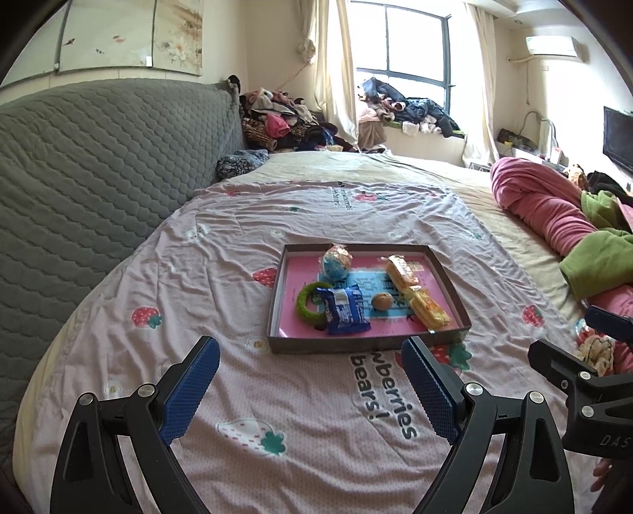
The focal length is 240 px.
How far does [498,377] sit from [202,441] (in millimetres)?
399

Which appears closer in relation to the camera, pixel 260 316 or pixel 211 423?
pixel 211 423

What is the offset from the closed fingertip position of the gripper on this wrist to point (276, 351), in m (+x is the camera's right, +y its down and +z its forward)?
(-0.051, 0.078, 0.197)

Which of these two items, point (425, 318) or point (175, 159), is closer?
point (425, 318)

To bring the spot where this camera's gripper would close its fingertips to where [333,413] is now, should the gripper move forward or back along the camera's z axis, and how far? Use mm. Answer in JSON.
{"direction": "forward", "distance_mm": 121}

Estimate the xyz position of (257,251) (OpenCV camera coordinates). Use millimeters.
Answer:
(-119, -42, 519)

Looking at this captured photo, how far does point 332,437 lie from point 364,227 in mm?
477

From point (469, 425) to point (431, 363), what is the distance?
37mm

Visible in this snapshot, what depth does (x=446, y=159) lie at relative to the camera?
8.006 feet

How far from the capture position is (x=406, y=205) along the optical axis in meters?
0.700

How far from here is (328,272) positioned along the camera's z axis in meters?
0.414

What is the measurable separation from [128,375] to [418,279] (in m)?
0.526

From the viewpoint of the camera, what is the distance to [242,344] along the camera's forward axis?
0.335 meters

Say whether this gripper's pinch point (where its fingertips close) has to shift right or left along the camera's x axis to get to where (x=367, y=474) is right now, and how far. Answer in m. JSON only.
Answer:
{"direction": "right", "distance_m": 0.056}

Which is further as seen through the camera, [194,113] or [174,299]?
[194,113]

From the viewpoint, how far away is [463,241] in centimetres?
54.3

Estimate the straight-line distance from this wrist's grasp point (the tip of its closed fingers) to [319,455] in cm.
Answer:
17.7

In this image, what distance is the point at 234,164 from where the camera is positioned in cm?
112.4

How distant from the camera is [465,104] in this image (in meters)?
2.103

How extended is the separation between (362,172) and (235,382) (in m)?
1.071

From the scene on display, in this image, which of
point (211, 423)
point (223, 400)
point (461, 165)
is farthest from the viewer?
point (461, 165)

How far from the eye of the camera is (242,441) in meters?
0.211

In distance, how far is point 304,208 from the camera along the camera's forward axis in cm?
68.5

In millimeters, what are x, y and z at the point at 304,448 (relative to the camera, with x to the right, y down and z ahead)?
(-8, 191, 212)

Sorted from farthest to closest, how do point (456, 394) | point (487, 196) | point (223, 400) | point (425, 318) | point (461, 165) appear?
point (461, 165) → point (487, 196) → point (425, 318) → point (223, 400) → point (456, 394)

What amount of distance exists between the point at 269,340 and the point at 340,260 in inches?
7.18

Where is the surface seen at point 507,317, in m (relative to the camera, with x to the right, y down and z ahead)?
(0.360, 0.086, 0.340)
